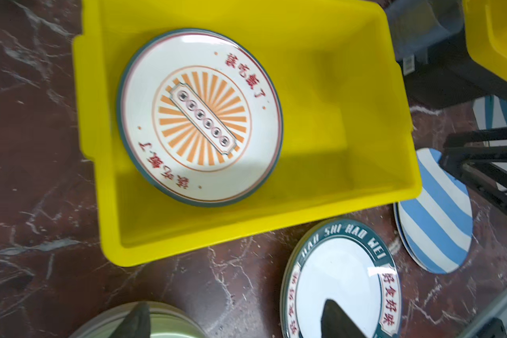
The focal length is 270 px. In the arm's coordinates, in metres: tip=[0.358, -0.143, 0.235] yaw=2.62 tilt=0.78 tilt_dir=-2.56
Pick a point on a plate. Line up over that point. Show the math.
Plate: at (200, 118)
Going straight down, the gripper lands at: (150, 254)
Offset right in the image ~ 0.047 m
Offset up in the image ~ 0.148 m
Image right, in the arm's axes = (cos(yaw), sin(yaw)) = (cos(2.62), sin(2.62)) = (-0.867, 0.498)
Image up, in the arm's axes = (-sin(yaw), cos(yaw)) = (-0.498, -0.867)
Move = offset right * image right + offset up * image up = 0.047 * (-0.867, 0.498) + 0.148 * (-0.498, -0.867) = (-0.114, -0.105) m
Goal = tip + move = (0.358, -0.143) + (-0.114, -0.105) = (0.244, -0.248) m
Distance to move = sqrt((-0.114)**2 + (-0.105)**2) = 0.155 m
Lined up already (within 0.02 m)? 0.155 >= 0.02, so no
